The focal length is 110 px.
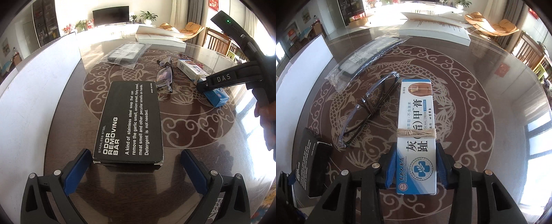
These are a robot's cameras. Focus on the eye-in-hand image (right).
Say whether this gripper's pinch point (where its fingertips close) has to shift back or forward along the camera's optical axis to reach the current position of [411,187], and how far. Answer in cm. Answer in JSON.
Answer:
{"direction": "back", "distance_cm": 3.9}

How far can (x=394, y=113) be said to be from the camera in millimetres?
145

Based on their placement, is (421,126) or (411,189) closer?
(411,189)

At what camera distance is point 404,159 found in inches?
4.05

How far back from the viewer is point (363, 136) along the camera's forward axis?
13.3cm

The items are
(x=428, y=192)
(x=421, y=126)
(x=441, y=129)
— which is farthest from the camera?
(x=441, y=129)

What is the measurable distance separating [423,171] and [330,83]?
0.834 feet

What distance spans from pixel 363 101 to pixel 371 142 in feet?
0.181

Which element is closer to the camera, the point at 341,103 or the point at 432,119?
the point at 432,119

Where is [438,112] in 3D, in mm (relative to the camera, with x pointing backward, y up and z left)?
(-146, 8, -31)

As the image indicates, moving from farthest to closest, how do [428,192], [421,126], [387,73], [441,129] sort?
[387,73] → [441,129] → [421,126] → [428,192]

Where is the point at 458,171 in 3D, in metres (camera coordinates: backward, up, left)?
(-0.069, -0.041, -0.033)

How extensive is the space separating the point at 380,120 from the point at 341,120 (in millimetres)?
71

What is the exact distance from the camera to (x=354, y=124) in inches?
5.48

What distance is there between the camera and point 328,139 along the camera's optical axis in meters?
0.128

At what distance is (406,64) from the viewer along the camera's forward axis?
0.601 ft

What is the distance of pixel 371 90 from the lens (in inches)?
5.50

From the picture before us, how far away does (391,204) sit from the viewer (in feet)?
0.326

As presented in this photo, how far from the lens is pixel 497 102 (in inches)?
6.15

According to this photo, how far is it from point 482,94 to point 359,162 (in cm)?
22.2

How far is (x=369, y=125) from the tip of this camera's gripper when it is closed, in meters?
0.071

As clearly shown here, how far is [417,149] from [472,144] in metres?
0.080

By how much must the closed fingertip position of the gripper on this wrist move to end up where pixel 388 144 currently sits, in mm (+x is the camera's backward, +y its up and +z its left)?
(0, 2, 37)

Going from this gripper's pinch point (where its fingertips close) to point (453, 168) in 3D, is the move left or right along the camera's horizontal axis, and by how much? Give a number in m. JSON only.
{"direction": "right", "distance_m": 0.029}

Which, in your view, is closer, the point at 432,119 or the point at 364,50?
the point at 432,119

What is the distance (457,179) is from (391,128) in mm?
102

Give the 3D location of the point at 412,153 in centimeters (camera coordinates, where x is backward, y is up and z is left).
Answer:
(-10.5, -3.7, 0.4)
